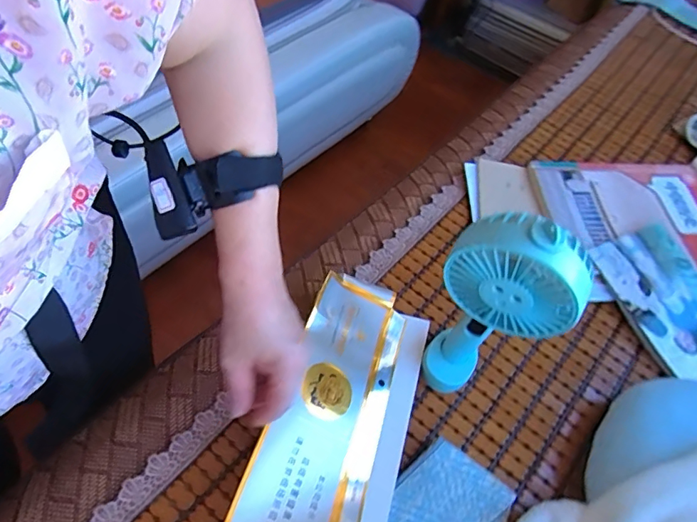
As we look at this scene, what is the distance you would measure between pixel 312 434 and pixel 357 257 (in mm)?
246

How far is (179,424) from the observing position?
465mm

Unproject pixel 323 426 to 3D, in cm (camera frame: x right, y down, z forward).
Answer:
(-2.4, 15.5, 44.5)

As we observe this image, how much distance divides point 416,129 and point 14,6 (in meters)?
1.62

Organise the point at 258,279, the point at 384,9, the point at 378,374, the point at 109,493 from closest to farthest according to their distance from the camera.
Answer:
the point at 258,279 → the point at 109,493 → the point at 378,374 → the point at 384,9

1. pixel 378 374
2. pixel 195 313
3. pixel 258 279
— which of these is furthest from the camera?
pixel 195 313

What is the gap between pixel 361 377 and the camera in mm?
495

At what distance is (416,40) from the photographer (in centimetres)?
156.5

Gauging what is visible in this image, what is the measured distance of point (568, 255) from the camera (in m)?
0.35

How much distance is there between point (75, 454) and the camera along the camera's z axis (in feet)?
1.45

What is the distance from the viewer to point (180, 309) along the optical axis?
1306 mm

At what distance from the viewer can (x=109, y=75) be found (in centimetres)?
21.4

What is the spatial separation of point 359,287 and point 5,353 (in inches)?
13.53

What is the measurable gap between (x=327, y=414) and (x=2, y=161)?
0.35 metres

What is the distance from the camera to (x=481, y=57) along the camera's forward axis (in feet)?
6.32

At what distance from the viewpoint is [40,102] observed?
0.582 ft

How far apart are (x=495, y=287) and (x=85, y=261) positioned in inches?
12.93

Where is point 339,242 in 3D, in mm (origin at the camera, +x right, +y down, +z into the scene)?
(-14, -24, 641)

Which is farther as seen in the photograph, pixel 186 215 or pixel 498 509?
pixel 498 509

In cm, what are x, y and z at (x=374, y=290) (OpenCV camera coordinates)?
(2.8, 3.4, 55.6)

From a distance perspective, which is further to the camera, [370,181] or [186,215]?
[370,181]

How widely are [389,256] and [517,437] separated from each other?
249mm

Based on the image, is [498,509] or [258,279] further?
[498,509]
